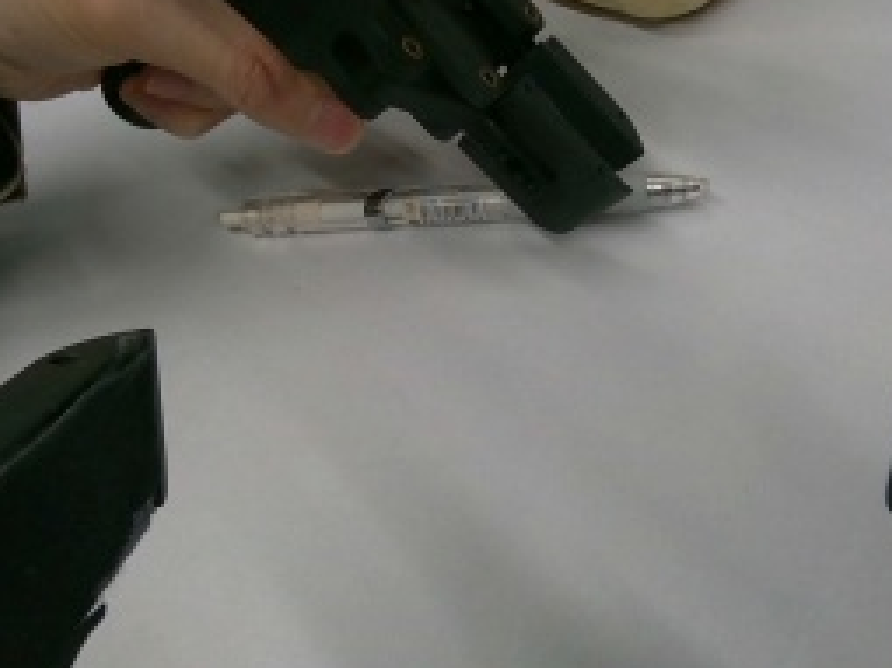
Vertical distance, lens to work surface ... 15.3 cm
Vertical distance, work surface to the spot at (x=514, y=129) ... 3.9 cm
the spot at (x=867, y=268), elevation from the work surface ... 0.0 cm
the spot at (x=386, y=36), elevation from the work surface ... 7.1 cm
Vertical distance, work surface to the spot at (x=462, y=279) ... 0.0 cm
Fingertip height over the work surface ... 6.3 cm
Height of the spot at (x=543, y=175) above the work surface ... 2.6 cm
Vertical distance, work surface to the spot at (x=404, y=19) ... 7.1 cm
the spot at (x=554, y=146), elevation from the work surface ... 3.4 cm
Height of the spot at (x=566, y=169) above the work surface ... 2.7 cm
